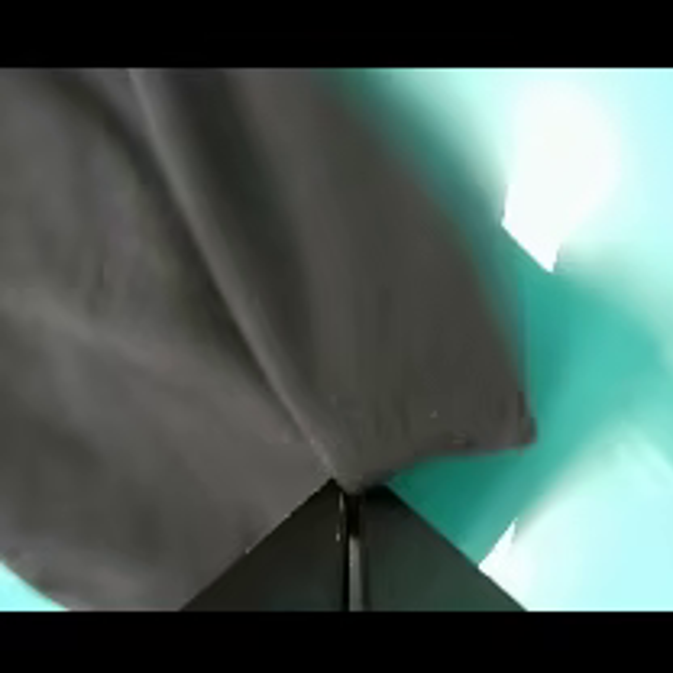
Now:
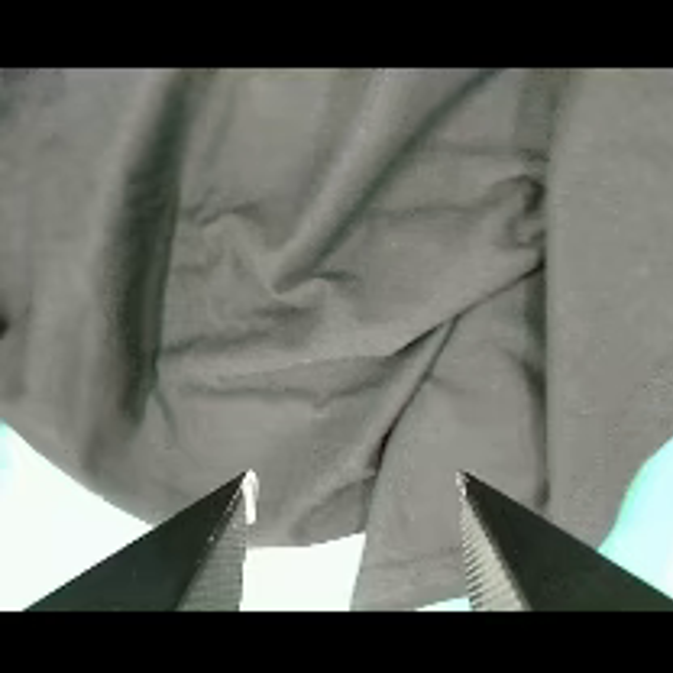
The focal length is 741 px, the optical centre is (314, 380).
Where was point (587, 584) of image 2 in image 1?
on the gripper
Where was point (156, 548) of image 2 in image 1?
on the gripper
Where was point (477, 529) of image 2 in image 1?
on the gripper
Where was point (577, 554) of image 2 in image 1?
on the gripper
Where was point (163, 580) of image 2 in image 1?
on the gripper
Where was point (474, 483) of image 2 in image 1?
on the gripper
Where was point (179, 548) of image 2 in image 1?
on the gripper
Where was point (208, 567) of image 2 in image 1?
on the gripper
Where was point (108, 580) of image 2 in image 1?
on the gripper
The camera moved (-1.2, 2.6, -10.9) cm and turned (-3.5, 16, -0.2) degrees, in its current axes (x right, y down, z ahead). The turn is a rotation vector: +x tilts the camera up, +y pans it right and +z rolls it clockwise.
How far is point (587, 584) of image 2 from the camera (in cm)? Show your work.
Same point in image 1: it moves with the camera, so can't triangulate
Depth ≈ 11.1 cm
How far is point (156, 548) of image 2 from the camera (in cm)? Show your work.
Same point in image 1: it moves with the camera, so can't triangulate
Depth ≈ 12.5 cm
